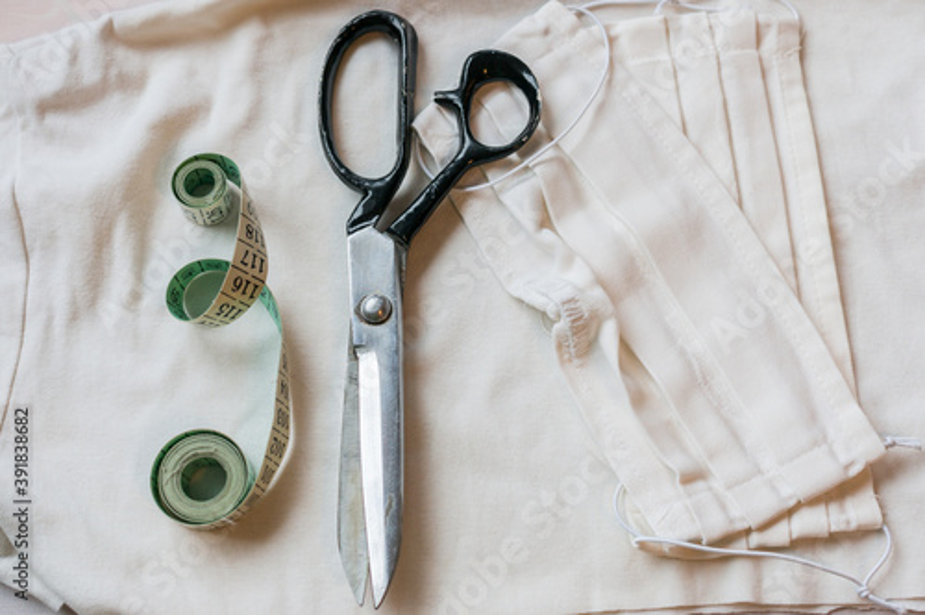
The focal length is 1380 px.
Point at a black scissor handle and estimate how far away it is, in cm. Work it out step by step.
Pixel: (406, 112)
Opposite edges: (363, 226), (376, 12)
Span in the image = sqrt((376 - 363)^2 + (226 - 12)^2) = 214 px
Real span: about 9.2 cm
Distance from the camera = focal length * real span / span in the image = 1380 * 9.2 / 214 = 59.3 cm
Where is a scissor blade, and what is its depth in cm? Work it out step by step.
Pixel: (378, 391)
Opposite edges: (374, 228), (382, 599)
Span in the image = sqrt((382 - 374)^2 + (599 - 228)^2) = 371 px
Real span: about 14.8 cm
Distance from the camera = focal length * real span / span in the image = 1380 * 14.8 / 371 = 55.1 cm
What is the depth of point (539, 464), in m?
0.571
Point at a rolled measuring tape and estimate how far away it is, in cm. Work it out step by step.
Pixel: (219, 299)
Opposite edges: (211, 528), (222, 158)
Span in the image = sqrt((222 - 211)^2 + (528 - 158)^2) = 370 px
Real span: about 15.1 cm
Distance from the camera = focal length * real span / span in the image = 1380 * 15.1 / 370 = 56.3 cm
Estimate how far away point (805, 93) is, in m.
0.610
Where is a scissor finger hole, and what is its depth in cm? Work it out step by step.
Pixel: (367, 106)
Opposite edges: (365, 176), (372, 32)
Span in the image = sqrt((372 - 365)^2 + (176 - 32)^2) = 144 px
Real span: about 6.4 cm
Distance from the camera = focal length * real span / span in the image = 1380 * 6.4 / 144 = 61.3 cm
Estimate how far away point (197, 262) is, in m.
0.580
